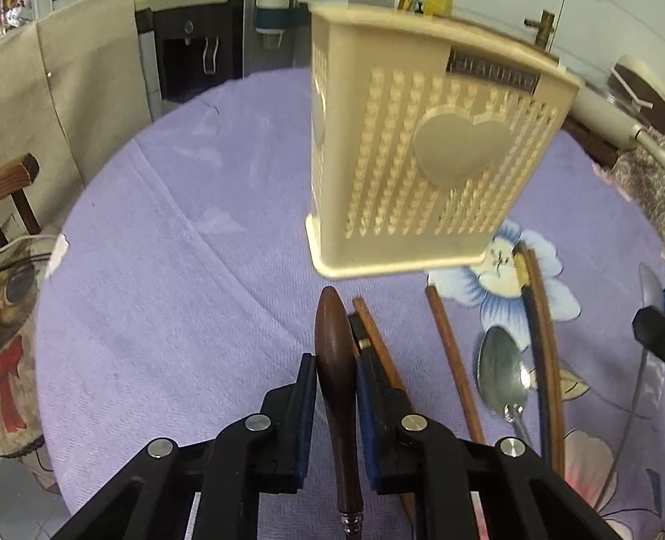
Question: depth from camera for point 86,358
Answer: Approximately 15.2 centimeters.

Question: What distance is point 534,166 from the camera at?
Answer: Approximately 15.9 centimeters.

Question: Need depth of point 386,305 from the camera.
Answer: Approximately 19.9 centimeters.

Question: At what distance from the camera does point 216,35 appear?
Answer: Approximately 59.5 centimeters.

